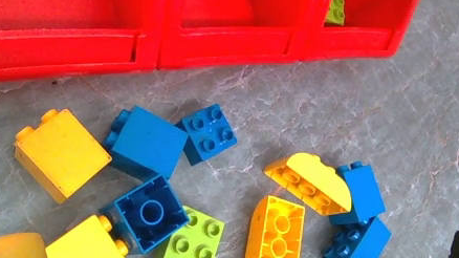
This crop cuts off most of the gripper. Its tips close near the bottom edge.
* **the flat orange brick at (274, 245) lateral displacement relative to the gripper:** 2.0 centimetres to the right
* **required lateral move for the blue brick at (145, 142):** Left
